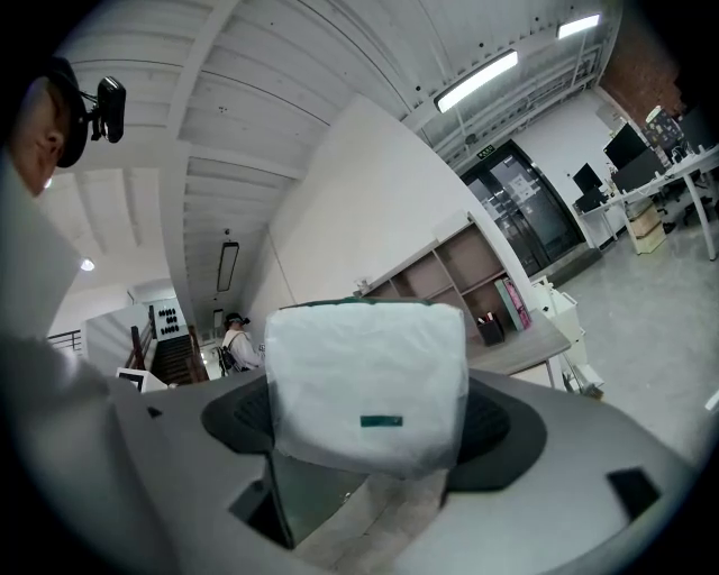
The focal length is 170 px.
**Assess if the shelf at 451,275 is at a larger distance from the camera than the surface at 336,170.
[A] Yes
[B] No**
[B]

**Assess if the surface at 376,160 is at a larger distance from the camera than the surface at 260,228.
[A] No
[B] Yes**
[A]

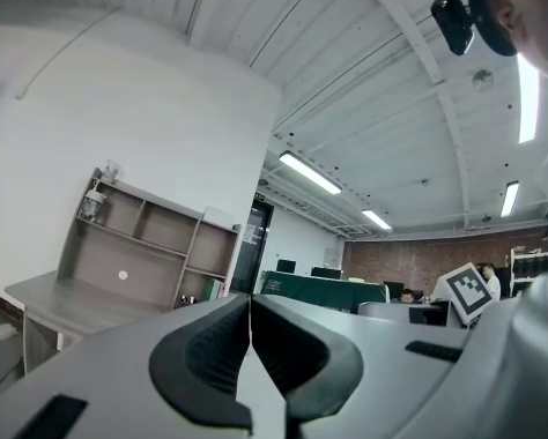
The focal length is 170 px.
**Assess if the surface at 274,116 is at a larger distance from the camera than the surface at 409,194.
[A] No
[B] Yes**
[A]

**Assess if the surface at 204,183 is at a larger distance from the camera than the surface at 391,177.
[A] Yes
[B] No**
[B]

